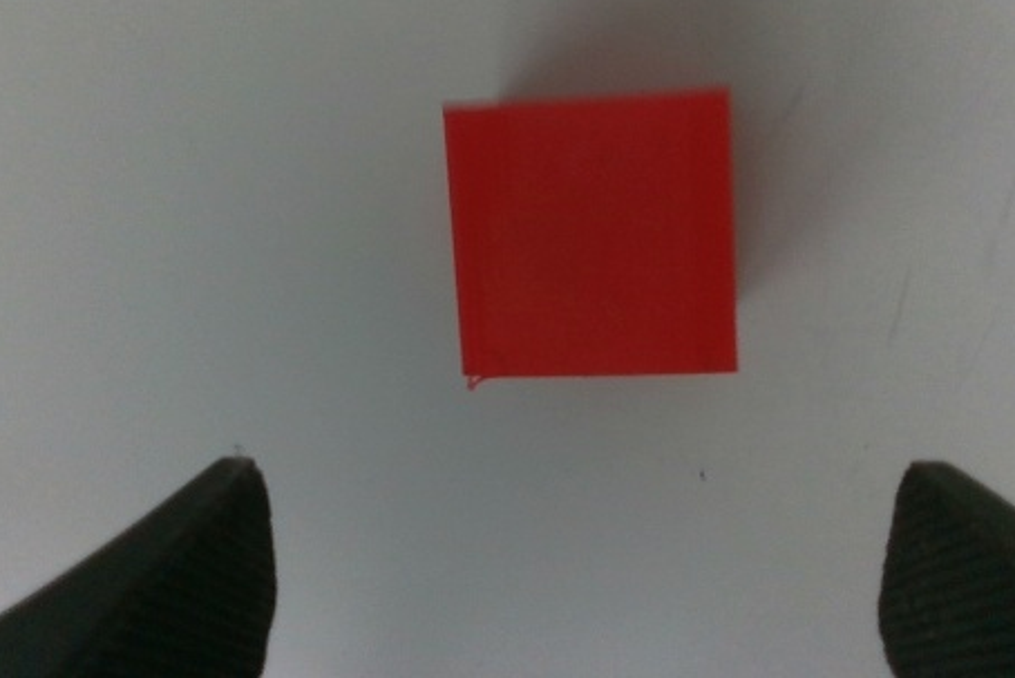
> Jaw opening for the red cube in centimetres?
4.9
